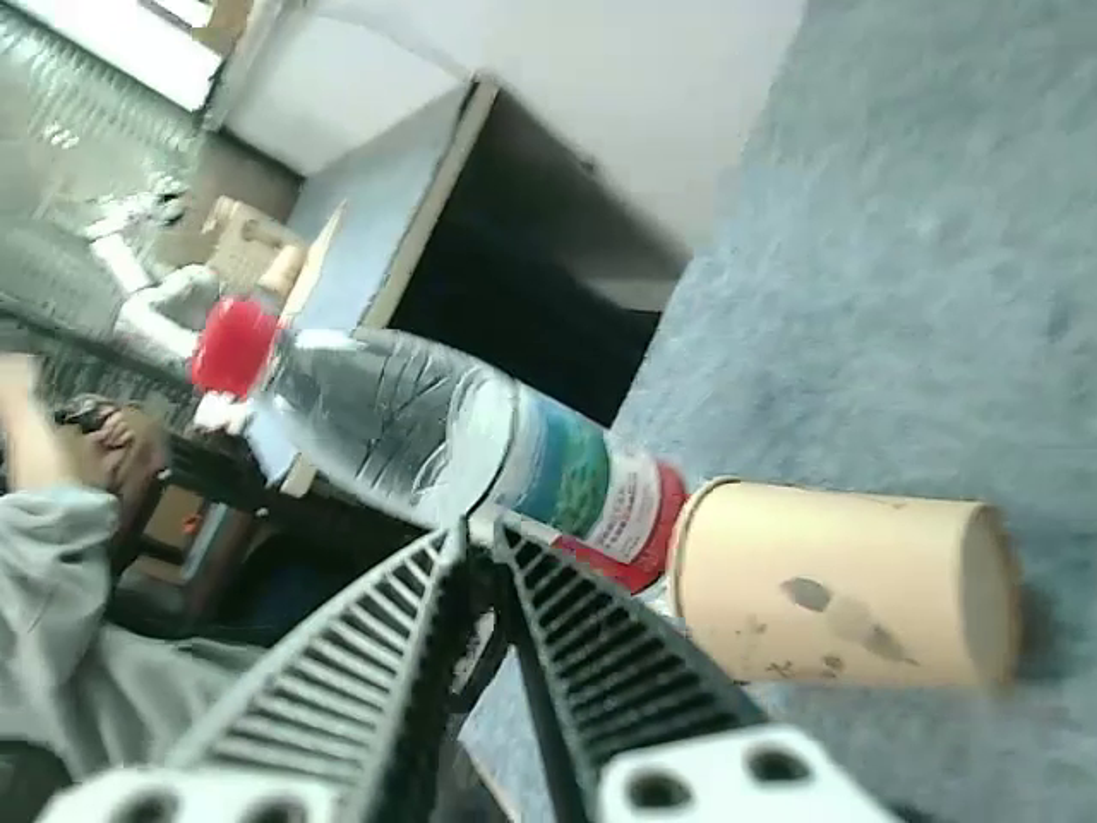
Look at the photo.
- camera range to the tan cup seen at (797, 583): 0.21 m
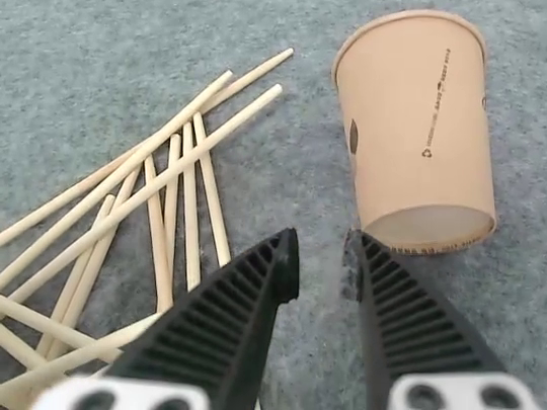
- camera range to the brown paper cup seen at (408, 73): 0.18 m
